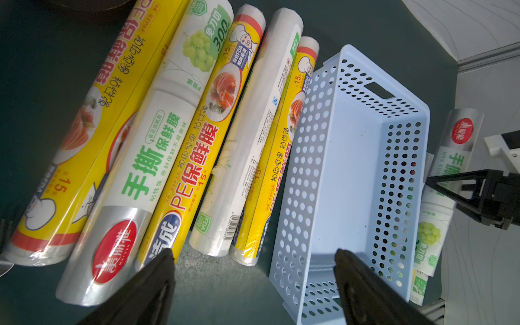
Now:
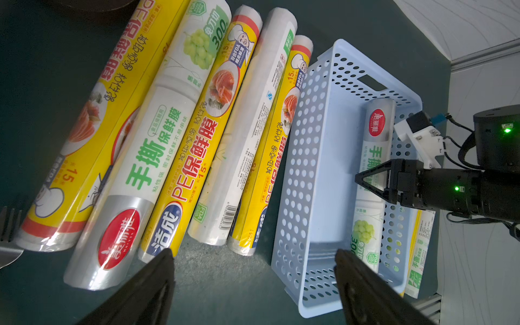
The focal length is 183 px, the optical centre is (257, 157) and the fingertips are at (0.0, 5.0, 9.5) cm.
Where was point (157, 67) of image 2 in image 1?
[155, 70]
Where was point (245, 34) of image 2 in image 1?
[247, 35]
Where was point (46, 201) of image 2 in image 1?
[37, 212]
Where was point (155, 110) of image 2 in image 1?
[153, 115]
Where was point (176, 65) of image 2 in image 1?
[175, 68]
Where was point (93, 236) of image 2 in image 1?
[87, 249]
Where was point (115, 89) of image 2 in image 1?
[110, 93]
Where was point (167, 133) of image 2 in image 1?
[165, 140]
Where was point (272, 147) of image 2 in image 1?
[278, 153]
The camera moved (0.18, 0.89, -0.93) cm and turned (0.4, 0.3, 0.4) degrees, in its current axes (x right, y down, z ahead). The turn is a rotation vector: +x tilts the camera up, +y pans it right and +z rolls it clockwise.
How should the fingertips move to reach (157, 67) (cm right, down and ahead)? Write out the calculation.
Match in image 1: (155, 70)
Lens distortion: small
Without the rotation = (155, 70) rotated by (-0.4, -0.3, -0.4) degrees = (153, 72)
Shift in y = 72 - 67 = 5 px, too small to triangulate
Depth by eye ≈ 19.1 cm
Right of the camera ≈ -10.4 cm
Down from the camera ≈ -8.9 cm
From the fingertips = (right, down, depth) - fingertips = (-10.4, -8.9, 19.1) - (0.0, 5.0, 9.5) = (-10.4, -13.9, 9.6) cm
Between the fingers? no
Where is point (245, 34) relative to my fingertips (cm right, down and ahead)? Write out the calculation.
Match in image 1: (247, 35)
Lens distortion: small
Without the rotation = (247, 35) rotated by (-0.4, -0.3, -0.4) degrees = (245, 37)
Shift in y = 37 - 34 = 3 px, too small to triangulate
Depth by eye ≈ 23.0 cm
Right of the camera ≈ -1.5 cm
Down from the camera ≈ -14.5 cm
From the fingertips = (right, down, depth) - fingertips = (-1.5, -14.5, 23.0) - (0.0, 5.0, 9.5) = (-1.5, -19.5, 13.5) cm
Between the fingers? no
